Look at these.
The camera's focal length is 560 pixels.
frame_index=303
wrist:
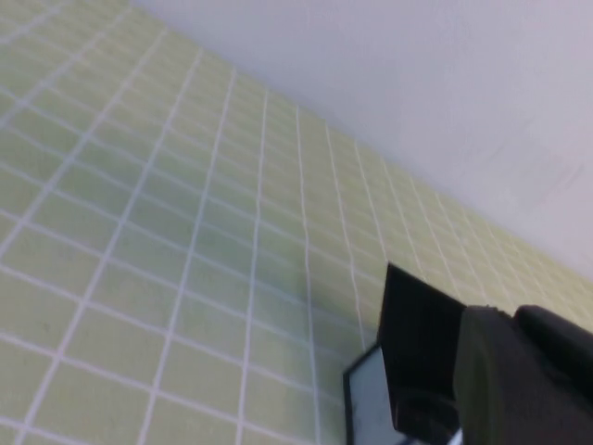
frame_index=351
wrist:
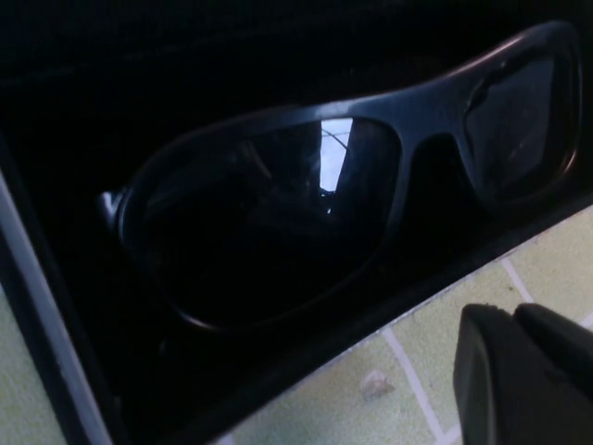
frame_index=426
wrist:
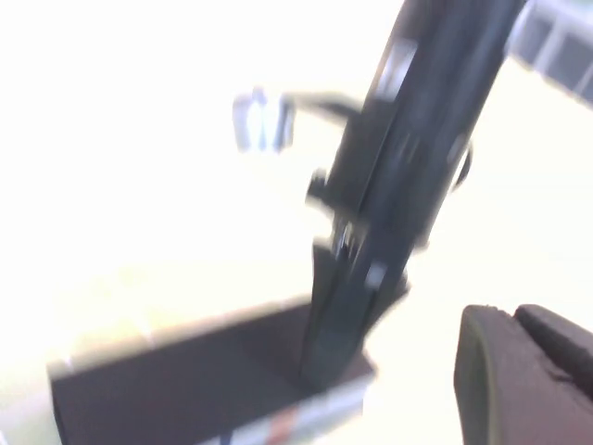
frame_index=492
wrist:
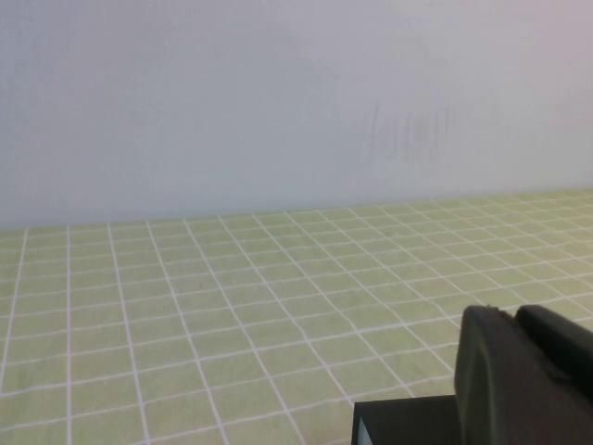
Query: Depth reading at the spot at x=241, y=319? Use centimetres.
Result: 52.2
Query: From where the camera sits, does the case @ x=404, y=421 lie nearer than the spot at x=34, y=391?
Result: Yes.
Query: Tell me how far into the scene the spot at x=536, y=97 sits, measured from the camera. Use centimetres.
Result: 86.0
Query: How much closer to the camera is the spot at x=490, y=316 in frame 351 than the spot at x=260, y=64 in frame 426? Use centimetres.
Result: 57.7
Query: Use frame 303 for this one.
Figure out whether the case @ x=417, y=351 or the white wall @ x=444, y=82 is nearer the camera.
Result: case
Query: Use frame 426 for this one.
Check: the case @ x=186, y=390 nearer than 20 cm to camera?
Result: No.
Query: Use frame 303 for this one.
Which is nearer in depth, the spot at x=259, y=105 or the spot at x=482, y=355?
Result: spot at x=482, y=355
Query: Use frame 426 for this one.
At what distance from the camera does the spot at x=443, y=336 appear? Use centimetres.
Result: 41.9
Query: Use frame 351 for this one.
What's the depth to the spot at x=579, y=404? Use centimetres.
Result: 7.6
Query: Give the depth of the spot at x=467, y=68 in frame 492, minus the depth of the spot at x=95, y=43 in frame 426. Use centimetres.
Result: 17.4
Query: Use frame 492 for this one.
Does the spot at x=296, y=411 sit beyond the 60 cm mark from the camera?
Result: No.
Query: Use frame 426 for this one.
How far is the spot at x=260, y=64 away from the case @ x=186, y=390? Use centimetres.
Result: 48.6
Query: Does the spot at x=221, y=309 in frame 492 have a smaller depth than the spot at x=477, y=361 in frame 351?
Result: No.
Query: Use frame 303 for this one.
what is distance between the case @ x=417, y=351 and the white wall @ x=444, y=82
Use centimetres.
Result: 48.8
